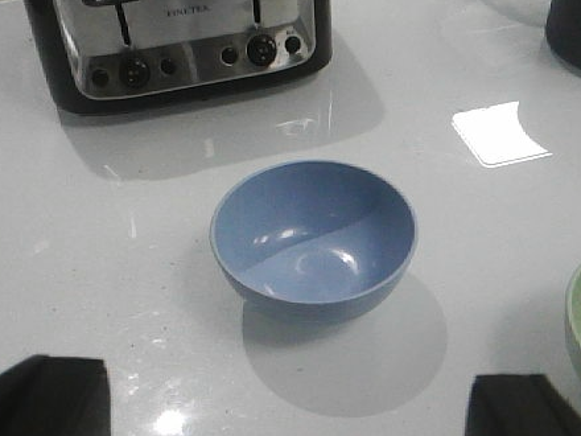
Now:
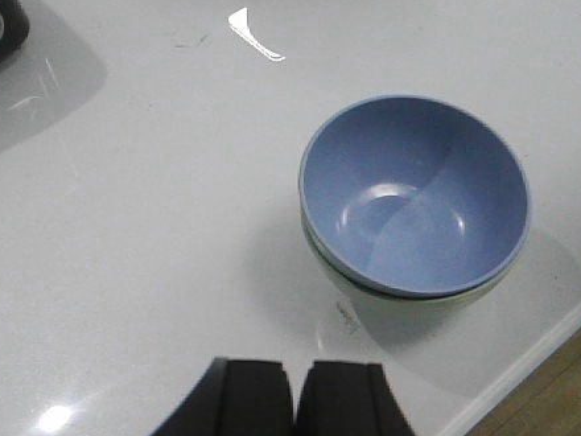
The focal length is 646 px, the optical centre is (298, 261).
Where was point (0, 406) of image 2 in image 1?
[215, 369]
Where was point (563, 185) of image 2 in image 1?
out of view
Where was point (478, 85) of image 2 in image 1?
out of view
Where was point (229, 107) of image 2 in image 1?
[493, 177]
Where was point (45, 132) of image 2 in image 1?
[317, 149]
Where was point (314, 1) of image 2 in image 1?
out of view
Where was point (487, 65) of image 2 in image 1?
out of view
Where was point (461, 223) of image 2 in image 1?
out of view
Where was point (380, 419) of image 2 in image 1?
on the gripper
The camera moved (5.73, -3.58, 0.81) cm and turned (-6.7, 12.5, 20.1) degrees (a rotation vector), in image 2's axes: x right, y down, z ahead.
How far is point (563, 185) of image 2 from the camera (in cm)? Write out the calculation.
Same point in image 1: out of view, so can't triangulate
Depth by eye ≈ 45.2 cm
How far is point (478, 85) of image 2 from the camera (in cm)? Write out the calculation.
Same point in image 1: out of view, so can't triangulate
Depth by eye ≈ 51.7 cm
